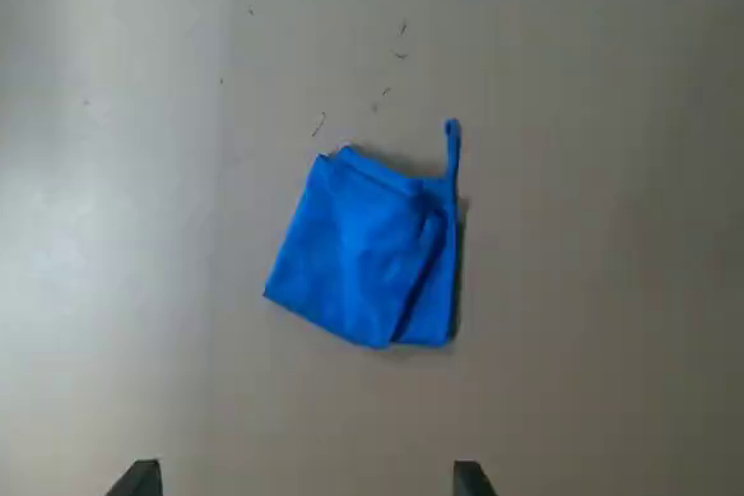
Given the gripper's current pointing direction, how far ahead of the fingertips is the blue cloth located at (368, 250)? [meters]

0.257 meters

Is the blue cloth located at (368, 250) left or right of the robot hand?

right

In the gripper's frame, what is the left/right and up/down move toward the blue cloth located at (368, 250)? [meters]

0.033 meters right / 0.060 meters up

